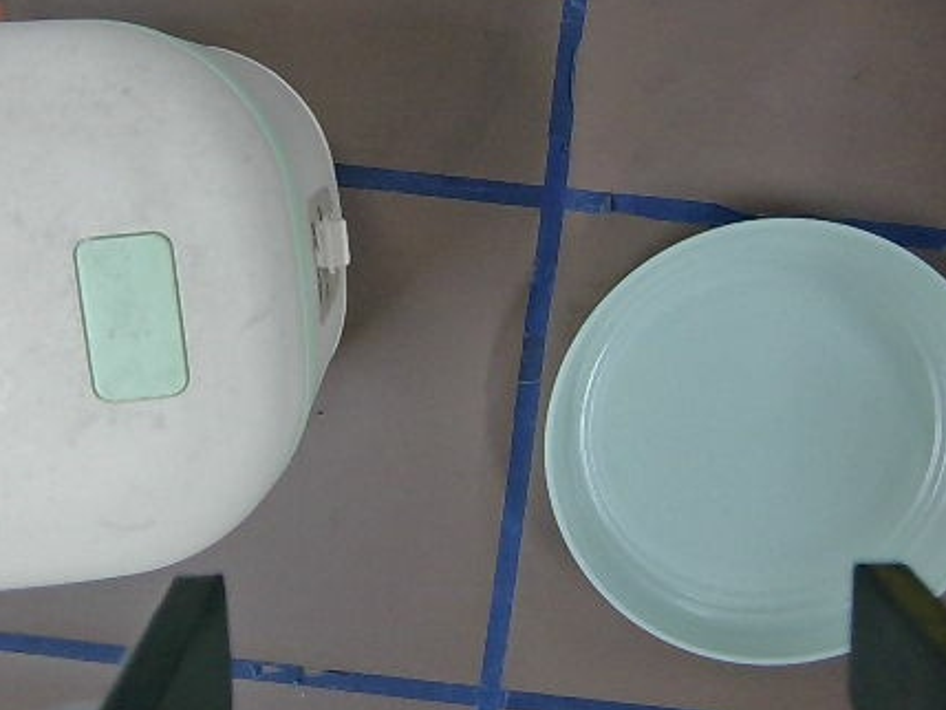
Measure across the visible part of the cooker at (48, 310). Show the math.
Real size ≈ 15.9 cm
Opposite edges: (48, 20), (48, 585)
Size in the image = 585 - 20 = 565 px
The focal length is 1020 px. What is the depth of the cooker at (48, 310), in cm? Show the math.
Depth = focal length · real size / size in the image = 1020 · 15.9 / 565 = 28.7 cm
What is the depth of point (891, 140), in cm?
44.8
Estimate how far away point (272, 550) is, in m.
0.476
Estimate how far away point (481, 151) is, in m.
0.452
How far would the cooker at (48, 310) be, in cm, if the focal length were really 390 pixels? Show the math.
Depth = focal length · real size / size in the image = 390 · 15.9 / 565 = 11.0 cm
